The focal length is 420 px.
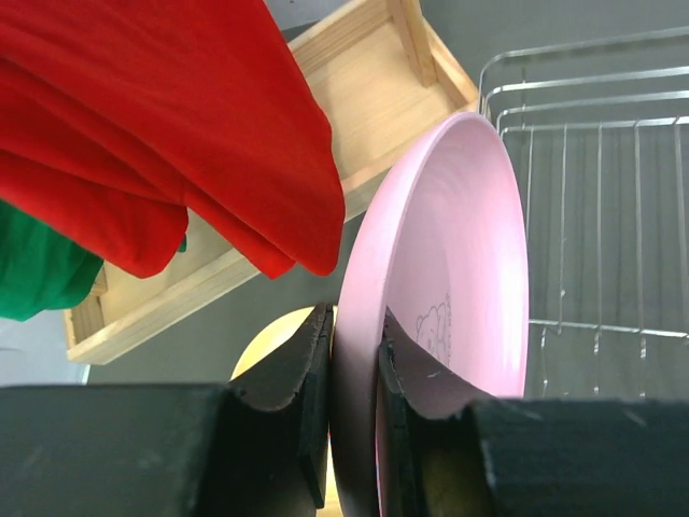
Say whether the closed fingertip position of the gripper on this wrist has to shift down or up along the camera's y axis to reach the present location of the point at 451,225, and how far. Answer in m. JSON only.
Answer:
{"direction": "up", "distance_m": 0.035}

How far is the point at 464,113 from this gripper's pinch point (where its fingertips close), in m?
0.085

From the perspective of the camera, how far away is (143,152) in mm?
232

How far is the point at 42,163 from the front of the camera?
226 mm

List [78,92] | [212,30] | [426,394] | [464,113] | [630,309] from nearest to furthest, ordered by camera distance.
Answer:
[426,394], [464,113], [78,92], [212,30], [630,309]

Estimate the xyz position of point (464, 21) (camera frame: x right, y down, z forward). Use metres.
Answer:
(0.141, -0.294, 0.514)

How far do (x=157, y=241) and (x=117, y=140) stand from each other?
4.19 inches

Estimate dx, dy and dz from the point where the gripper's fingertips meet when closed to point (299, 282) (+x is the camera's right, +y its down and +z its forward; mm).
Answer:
(-59, 8, 339)

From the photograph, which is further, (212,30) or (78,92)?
(212,30)

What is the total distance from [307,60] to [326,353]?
0.531 meters

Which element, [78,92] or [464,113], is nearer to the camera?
[464,113]

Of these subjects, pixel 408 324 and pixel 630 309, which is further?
pixel 630 309

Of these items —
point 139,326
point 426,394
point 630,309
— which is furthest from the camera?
point 139,326

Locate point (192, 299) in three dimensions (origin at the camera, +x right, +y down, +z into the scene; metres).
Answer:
(-0.190, 0.049, 0.504)

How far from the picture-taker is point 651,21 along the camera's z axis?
430 millimetres

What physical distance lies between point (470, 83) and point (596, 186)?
0.522ft

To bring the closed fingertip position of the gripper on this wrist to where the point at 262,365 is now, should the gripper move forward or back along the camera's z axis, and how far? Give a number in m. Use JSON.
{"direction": "back", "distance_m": 0.059}

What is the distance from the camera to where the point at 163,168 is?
0.249m

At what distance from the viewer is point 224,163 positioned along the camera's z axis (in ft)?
0.836

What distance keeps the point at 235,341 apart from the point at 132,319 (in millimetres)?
125

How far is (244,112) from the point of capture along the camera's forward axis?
317 mm

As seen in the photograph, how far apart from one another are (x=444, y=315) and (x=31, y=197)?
228mm

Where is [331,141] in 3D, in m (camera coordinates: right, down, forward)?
(-0.022, -0.138, 0.493)

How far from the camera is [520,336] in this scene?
0.236 m

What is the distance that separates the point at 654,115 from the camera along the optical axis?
401mm

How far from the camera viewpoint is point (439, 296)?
0.656 feet

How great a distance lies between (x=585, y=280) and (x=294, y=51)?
1.402 ft
